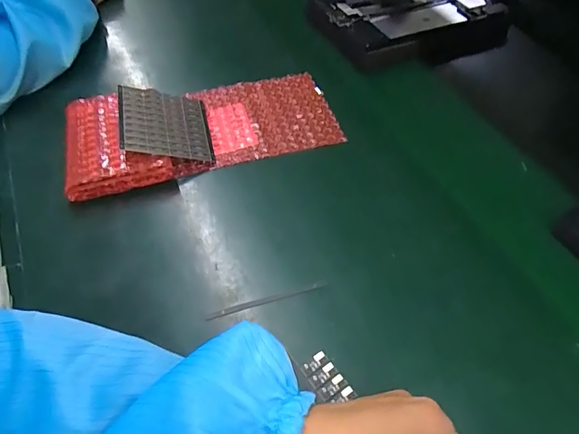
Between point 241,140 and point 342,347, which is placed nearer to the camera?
point 342,347

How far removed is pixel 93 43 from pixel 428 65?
1.432ft

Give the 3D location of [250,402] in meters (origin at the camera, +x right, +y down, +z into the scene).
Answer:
(-0.019, 0.091, 0.212)

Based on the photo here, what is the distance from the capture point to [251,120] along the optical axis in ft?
1.511

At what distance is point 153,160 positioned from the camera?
39.5 cm

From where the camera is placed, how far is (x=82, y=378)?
0.230 m

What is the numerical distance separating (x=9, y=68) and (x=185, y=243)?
27.7 centimetres

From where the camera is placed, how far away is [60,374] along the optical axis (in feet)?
0.752

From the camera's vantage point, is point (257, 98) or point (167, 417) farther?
point (257, 98)

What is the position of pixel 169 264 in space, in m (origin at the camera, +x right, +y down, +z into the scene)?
(-0.100, 0.040, 0.360)

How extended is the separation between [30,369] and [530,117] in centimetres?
119.3

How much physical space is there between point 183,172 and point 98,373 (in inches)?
8.95

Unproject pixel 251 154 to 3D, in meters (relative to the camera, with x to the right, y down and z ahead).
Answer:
(-0.038, -0.063, 0.433)

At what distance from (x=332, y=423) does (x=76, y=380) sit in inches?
5.40

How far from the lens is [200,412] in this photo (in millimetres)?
203

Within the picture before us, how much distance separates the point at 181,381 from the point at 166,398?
0.40 inches

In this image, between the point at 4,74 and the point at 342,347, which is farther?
the point at 4,74

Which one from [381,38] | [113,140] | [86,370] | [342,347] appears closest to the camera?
[86,370]

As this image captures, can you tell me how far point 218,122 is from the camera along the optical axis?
0.460m

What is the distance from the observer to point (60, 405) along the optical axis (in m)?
0.225

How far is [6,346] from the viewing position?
240 millimetres

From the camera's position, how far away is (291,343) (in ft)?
1.036

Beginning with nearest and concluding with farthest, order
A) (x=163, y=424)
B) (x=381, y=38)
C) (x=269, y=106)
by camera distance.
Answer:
(x=163, y=424) < (x=269, y=106) < (x=381, y=38)
